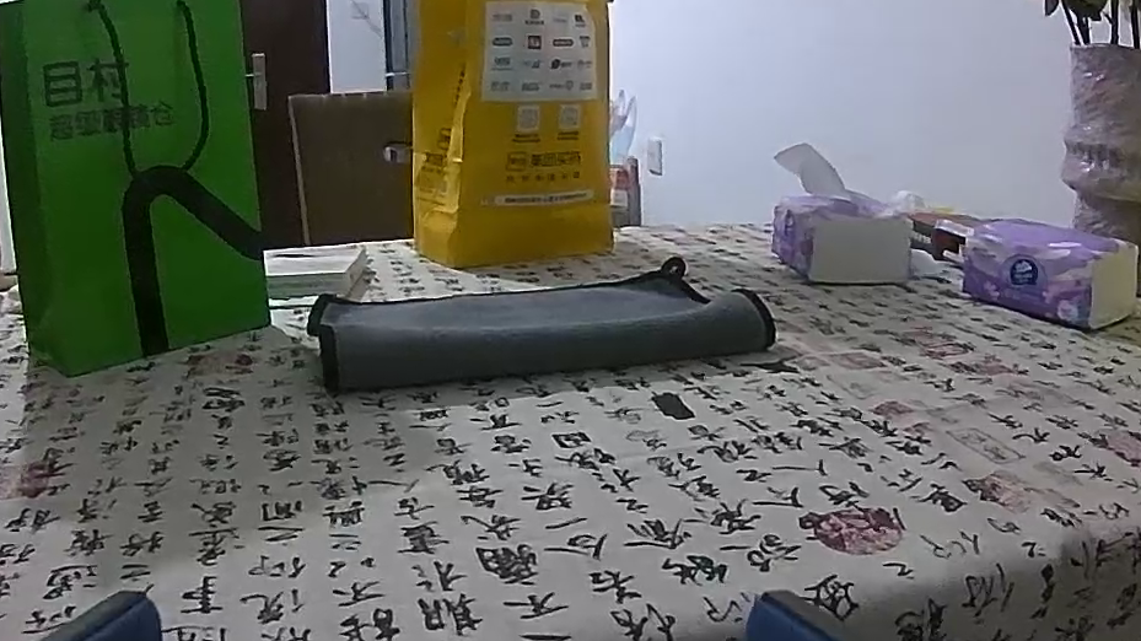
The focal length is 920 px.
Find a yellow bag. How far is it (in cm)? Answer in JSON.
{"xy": [511, 108], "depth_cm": 83.2}
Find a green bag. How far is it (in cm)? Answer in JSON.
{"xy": [135, 168], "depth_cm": 61.0}
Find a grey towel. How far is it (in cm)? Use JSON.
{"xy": [542, 332], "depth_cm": 56.5}
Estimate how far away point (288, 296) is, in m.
0.78
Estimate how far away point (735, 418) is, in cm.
48.6
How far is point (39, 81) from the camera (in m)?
0.55
